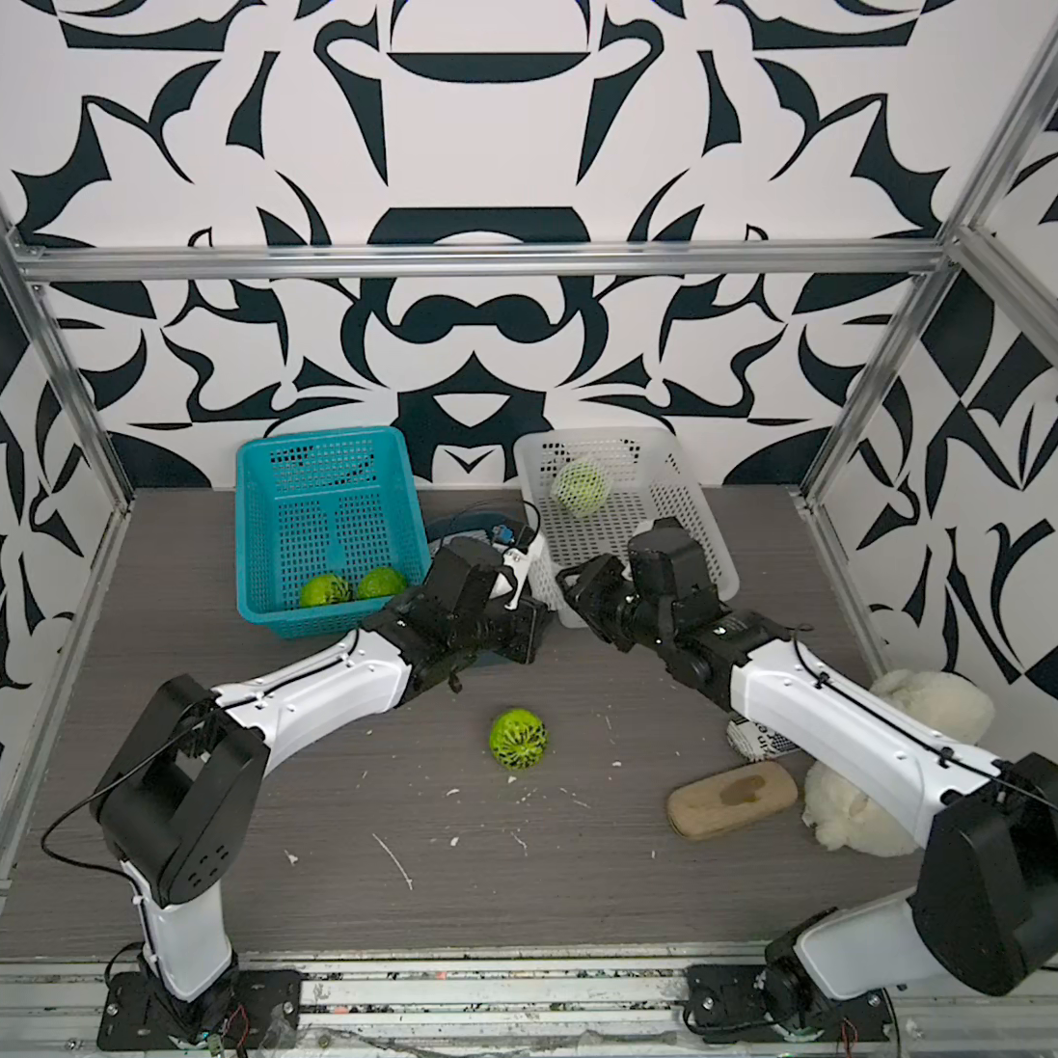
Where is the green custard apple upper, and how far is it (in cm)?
(518, 741), 88.0 cm
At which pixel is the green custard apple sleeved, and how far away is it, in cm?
(581, 489), 113.1 cm
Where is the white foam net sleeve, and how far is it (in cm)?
(581, 486), 112.8 cm
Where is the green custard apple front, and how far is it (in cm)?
(322, 590), 101.2 cm
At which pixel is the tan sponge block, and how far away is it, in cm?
(698, 806), 86.1 cm
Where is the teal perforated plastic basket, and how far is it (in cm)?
(311, 504), 120.1 cm
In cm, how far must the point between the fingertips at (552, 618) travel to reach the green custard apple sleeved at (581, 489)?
33.0
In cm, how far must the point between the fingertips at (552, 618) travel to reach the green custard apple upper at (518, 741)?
15.4
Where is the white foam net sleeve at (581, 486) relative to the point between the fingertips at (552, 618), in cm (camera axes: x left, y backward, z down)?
-8.5, -25.9, -18.5
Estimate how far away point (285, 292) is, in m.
1.001
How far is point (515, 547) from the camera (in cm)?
77.2
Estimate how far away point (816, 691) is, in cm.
54.8
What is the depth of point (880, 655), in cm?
109.2
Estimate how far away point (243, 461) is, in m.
1.131
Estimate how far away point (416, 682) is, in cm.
65.5
